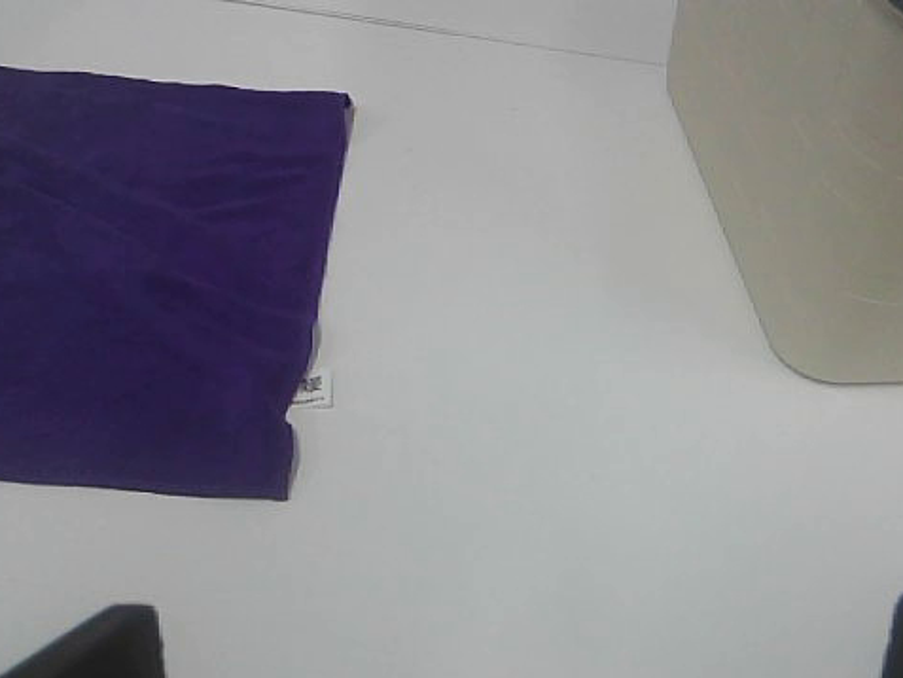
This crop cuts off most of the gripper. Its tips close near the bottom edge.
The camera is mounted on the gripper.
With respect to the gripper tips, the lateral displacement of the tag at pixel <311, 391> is 9.3 centimeters left.
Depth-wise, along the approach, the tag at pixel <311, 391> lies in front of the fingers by 33.2 centimeters.
